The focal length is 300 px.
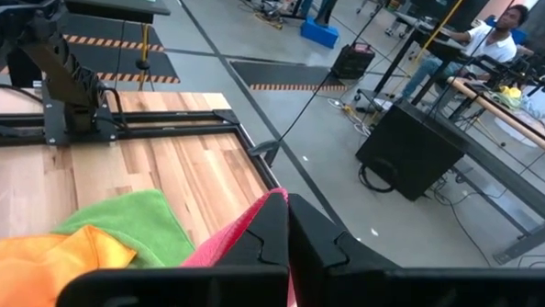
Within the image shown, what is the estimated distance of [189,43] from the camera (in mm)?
3177

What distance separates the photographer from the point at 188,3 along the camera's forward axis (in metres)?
4.04

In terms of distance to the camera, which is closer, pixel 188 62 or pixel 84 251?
pixel 84 251

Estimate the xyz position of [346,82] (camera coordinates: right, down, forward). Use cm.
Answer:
(98.0, -94.7, 401.9)

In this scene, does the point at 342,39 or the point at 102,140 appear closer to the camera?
the point at 102,140

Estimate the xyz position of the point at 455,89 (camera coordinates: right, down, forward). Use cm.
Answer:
(164.7, -57.4, 273.5)

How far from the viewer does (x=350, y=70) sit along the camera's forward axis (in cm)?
392.4

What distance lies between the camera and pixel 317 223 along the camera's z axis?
0.08 meters

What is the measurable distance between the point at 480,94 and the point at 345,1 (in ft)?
11.81

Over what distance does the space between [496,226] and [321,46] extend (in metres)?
3.36

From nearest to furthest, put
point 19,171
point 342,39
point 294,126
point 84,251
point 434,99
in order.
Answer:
point 84,251
point 19,171
point 294,126
point 434,99
point 342,39

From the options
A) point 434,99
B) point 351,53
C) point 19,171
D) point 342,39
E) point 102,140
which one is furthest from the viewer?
point 342,39

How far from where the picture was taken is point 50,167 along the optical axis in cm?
53.9

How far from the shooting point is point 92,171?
0.57 m

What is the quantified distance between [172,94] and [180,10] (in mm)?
3443

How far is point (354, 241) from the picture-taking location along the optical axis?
0.07 m

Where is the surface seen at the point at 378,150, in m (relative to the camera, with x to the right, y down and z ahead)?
(0.899, -0.027, 2.573)

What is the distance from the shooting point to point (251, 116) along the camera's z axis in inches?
102.11

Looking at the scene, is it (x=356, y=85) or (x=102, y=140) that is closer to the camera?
(x=102, y=140)

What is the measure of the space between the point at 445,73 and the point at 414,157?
3.797 feet

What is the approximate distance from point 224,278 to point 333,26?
18.506 feet

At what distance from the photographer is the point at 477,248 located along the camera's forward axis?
242.8 centimetres

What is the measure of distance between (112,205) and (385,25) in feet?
18.54
